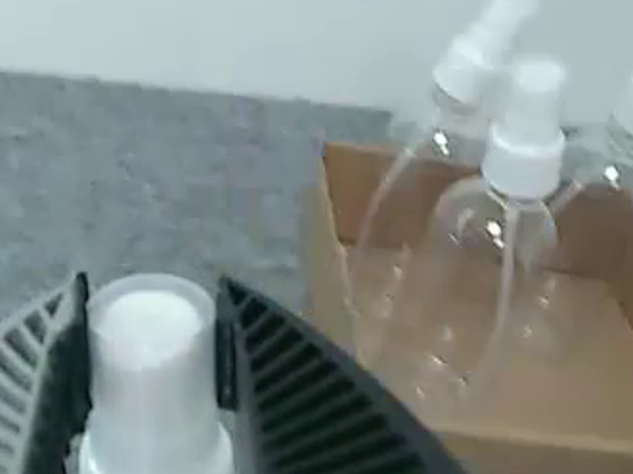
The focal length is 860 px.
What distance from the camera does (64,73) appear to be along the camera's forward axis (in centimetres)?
48.7

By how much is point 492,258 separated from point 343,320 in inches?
2.26

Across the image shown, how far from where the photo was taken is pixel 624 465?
293 millimetres

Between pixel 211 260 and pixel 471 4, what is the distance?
23.3 centimetres

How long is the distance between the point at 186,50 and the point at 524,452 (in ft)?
1.000

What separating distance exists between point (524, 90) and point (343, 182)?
0.142m

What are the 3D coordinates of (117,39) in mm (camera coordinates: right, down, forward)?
(-114, -114, 481)

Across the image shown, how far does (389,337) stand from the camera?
1.248ft

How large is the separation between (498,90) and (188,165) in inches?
7.11

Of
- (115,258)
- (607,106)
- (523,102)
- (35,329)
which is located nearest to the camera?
(35,329)

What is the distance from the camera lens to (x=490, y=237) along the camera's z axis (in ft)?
0.988

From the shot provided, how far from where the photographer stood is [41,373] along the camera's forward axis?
0.316 feet

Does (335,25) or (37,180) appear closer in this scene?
(37,180)

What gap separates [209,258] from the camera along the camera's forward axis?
0.394 meters

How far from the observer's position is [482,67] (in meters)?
0.321

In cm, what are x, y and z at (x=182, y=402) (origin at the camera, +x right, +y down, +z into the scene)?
(-2.0, 2.5, 12.9)

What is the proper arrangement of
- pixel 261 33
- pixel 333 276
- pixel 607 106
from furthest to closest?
pixel 607 106
pixel 261 33
pixel 333 276

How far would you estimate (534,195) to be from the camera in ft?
0.944

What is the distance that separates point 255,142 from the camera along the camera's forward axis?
1.578 ft

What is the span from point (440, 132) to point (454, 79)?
24 millimetres

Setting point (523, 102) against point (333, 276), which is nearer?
point (523, 102)

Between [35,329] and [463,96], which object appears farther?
[463,96]

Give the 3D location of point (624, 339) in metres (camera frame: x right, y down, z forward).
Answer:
(0.138, 0.045, 0.423)
